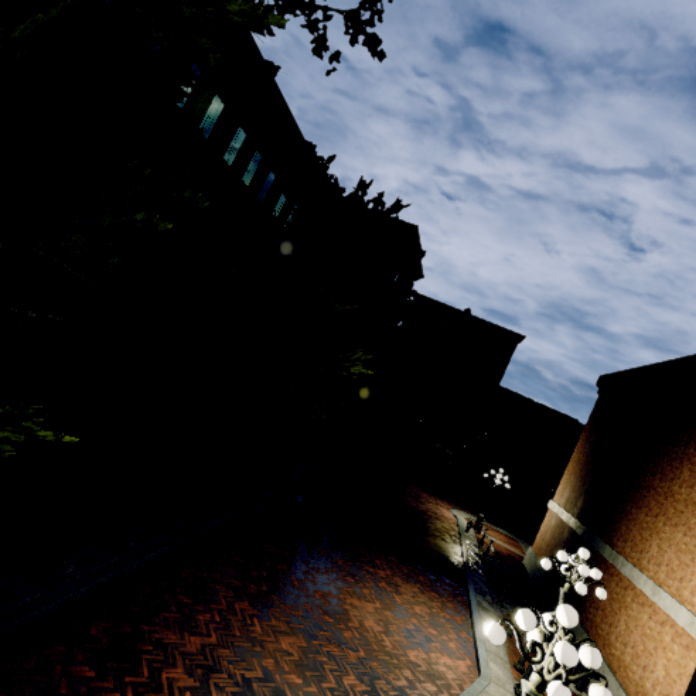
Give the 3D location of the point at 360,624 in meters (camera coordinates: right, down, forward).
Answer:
(0.25, 6.43, 10.91)

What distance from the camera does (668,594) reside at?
11768 mm

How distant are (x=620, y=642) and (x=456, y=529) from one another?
11.7 meters

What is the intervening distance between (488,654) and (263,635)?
6756 mm

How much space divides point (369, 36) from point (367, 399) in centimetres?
3346

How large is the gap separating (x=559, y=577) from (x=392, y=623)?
34.6 feet

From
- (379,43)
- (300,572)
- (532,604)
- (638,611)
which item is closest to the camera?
(379,43)

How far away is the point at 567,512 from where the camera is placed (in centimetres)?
2092

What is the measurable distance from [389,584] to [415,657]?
10.3ft

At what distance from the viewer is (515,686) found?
36.5 ft

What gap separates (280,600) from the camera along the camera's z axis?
33.7 ft

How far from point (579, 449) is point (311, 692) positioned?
775 inches

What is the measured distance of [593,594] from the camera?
1566 cm

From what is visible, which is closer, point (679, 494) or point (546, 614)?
point (546, 614)

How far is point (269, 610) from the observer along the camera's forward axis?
9702mm

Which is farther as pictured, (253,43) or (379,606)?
(253,43)

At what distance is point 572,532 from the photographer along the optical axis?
19.7 metres

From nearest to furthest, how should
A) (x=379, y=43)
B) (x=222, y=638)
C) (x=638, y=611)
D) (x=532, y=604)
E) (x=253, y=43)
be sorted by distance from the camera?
(x=379, y=43), (x=222, y=638), (x=638, y=611), (x=253, y=43), (x=532, y=604)

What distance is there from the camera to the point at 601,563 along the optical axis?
16.0 meters

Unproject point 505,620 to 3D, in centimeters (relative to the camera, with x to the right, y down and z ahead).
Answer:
(196, 338, 591)

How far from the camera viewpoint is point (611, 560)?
599 inches

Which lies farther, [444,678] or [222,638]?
[444,678]

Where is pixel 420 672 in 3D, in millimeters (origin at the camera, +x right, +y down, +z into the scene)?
(1555, 7025, 10241)
